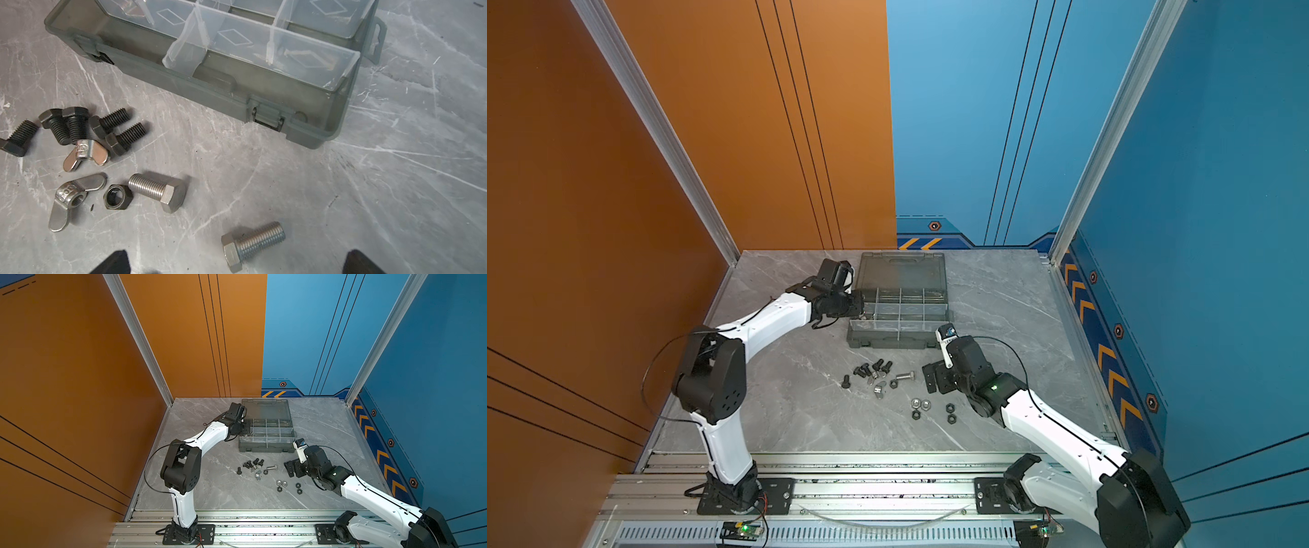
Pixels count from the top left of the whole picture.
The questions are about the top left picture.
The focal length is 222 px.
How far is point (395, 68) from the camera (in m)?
0.229
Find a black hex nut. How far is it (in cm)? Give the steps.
Location: (117, 197)
Opposite edges: (103, 197), (132, 197)
Size in the image = 132 - 103 = 29 px
Physical size ~ 2.6 cm
Depth = focal length * physical size / size in the image = 222 * 2.6 / 29 = 19.9 cm
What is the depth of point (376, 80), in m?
0.227
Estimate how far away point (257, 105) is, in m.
0.178
